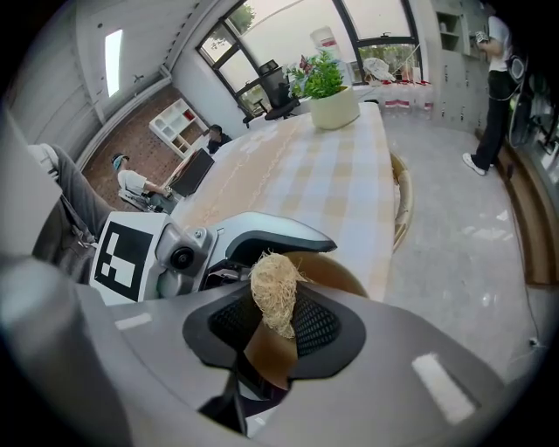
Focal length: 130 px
<question>Give me the range from the camera to the surface at (x=391, y=233).</question>
<answer>Approximately 0.123 meters.</answer>
<question>Compare the depth of the surface at (x=227, y=109) and the surface at (x=228, y=292); which is closer to the camera?</question>
<answer>The surface at (x=228, y=292).</answer>
<question>Can you estimate how far the surface at (x=362, y=114) is from the surface at (x=372, y=193)?</question>
<answer>Approximately 0.269 meters.</answer>
